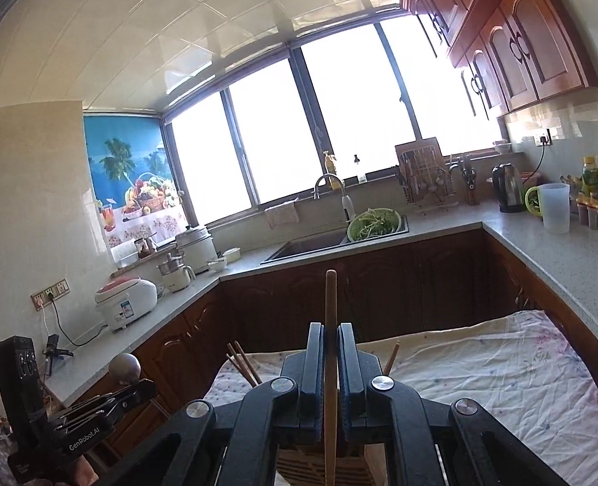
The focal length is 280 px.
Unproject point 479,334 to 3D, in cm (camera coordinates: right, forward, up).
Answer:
(36.2, 44.5, -18.2)

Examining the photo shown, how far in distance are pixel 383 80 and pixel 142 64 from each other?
1.652 meters

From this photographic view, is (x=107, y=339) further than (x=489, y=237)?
Yes

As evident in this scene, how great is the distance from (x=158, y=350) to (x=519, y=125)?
92.46 inches

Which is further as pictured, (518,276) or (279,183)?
(279,183)

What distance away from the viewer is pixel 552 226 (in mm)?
626

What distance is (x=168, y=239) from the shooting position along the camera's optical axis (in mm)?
2090

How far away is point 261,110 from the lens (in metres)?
1.990

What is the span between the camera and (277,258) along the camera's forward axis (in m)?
1.632

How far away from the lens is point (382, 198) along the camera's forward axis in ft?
5.425

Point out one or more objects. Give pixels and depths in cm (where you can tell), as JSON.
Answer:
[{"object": "slatted wooden utensil holder", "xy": [304, 471], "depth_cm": 25.7}, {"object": "wooden chopstick", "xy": [331, 382]}]

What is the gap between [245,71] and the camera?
1882 millimetres

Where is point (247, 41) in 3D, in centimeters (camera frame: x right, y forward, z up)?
(-42.3, 162.0, 150.4)

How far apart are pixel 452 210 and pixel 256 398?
5.066ft

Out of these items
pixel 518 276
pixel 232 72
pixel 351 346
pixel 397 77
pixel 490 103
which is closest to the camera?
pixel 351 346

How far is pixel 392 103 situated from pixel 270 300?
151.6 centimetres

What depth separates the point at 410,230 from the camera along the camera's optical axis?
1209 mm

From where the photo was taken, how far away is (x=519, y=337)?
0.381 metres
